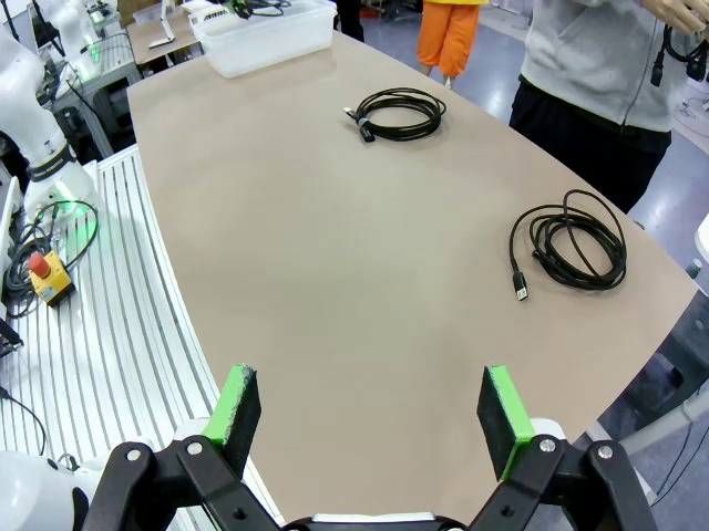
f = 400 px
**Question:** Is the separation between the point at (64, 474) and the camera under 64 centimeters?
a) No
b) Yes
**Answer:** b) Yes

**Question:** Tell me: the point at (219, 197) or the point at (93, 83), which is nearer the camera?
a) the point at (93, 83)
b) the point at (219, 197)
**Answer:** b) the point at (219, 197)

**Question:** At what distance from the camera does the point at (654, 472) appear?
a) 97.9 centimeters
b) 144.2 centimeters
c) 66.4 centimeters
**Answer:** a) 97.9 centimeters

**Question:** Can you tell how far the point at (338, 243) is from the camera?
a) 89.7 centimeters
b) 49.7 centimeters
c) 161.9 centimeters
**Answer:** b) 49.7 centimeters

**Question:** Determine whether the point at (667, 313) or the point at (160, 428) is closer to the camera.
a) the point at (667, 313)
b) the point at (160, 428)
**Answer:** a) the point at (667, 313)

